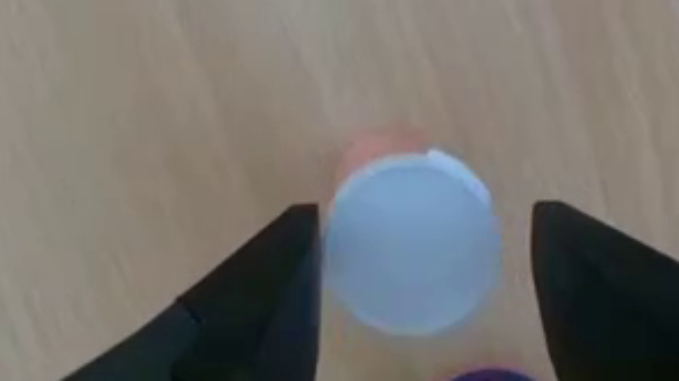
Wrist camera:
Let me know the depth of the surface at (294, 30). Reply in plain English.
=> In camera coordinates, the surface at (294, 30) has a depth of 6.3 in.
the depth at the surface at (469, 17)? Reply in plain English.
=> Along the camera's viewing axis, the surface at (469, 17) is 6.3 in out.
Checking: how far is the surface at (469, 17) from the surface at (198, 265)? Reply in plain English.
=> In the real scene, the surface at (469, 17) and the surface at (198, 265) are separated by 3.3 in, point to point.
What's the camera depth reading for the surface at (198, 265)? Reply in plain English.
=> From where the picture was taken, the surface at (198, 265) is about 6.7 in away.
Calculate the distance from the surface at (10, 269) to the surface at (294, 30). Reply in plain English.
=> distance from the surface at (10, 269) to the surface at (294, 30) is roughly 3.3 in
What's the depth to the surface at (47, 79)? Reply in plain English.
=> The image puts the surface at (47, 79) at a depth of 6.4 in.
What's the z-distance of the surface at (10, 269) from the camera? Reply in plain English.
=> The surface at (10, 269) lies at roughly 6.7 in from the camera.
